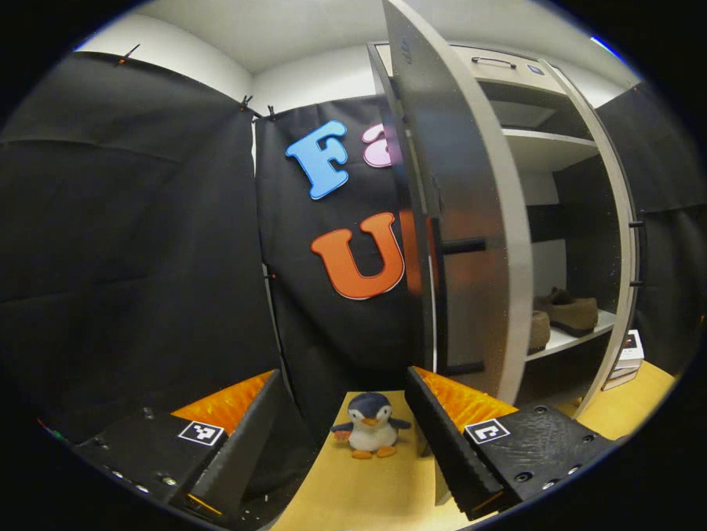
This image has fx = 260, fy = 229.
Input: I need the actual distance from the toy penguin @ (368, 436) to the point at (215, 430), not the on-screen one. Measure in m. Answer in a sentence.
Output: The point at (215, 430) lies at a distance from the toy penguin @ (368, 436) of about 0.64 m.
Input: How far is the point at (522, 291) from the point at (350, 348) (m)? Answer in a sentence.
Output: distance from the point at (522, 291) to the point at (350, 348) is roughly 0.97 m
Input: How far back from the lens is the point at (522, 291) (m)? Answer in a sentence.
Output: Judging by eye, the point at (522, 291) is 0.11 m from the camera.
Input: how far away is the toy penguin @ (368, 436) from the camera in this shot
Measure in m. Answer in a sentence.
Output: Along the camera's viewing axis, the toy penguin @ (368, 436) is 0.52 m out.
Input: Depth estimate for the point at (215, 430), please. Measure in m. Answer in a sentence.
Output: The point at (215, 430) appears at a camera distance of 0.07 m.
